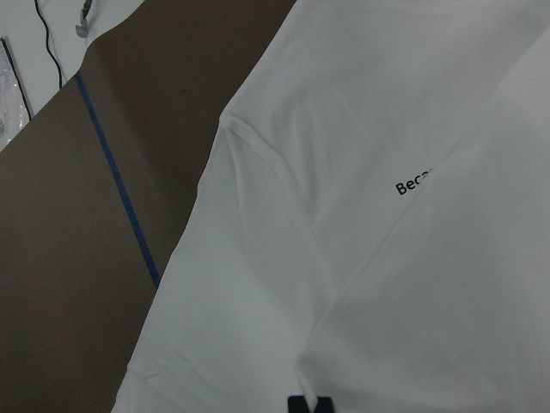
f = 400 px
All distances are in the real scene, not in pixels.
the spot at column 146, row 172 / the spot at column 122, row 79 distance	108mm
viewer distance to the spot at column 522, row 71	262mm
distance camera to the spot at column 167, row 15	404mm
